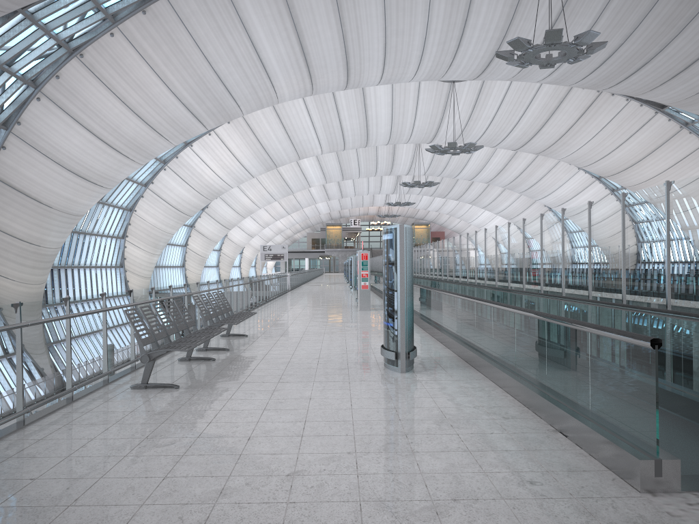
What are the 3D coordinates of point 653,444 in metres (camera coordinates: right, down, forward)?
(1.83, 1.10, 3.63)

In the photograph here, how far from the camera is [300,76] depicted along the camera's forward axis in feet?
100

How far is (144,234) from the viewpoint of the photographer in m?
47.4

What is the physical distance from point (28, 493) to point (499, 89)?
4385 cm

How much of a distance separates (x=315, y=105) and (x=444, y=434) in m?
40.9

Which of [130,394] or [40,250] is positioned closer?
[130,394]

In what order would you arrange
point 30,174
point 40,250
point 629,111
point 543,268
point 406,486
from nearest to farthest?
1. point 406,486
2. point 543,268
3. point 30,174
4. point 40,250
5. point 629,111

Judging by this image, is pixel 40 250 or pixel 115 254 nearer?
pixel 40 250

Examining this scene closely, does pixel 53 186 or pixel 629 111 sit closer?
pixel 53 186

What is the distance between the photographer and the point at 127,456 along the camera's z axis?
14.3 feet

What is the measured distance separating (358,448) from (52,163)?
92.4ft

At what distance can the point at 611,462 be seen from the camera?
3972 mm

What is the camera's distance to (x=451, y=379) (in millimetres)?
7227

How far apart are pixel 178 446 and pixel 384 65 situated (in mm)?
28875

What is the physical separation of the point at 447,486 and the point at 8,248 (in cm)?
3083

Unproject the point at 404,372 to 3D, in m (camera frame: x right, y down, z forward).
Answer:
(0.69, 1.39, 7.64)

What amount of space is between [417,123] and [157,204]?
68.9 ft

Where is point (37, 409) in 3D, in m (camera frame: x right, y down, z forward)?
(-2.92, 1.38, 5.67)

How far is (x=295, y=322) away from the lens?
48.4 ft

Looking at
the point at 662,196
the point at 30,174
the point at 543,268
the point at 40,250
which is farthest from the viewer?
the point at 40,250

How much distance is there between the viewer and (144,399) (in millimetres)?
6250

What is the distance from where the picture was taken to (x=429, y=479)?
384cm

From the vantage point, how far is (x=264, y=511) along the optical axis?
3361 mm
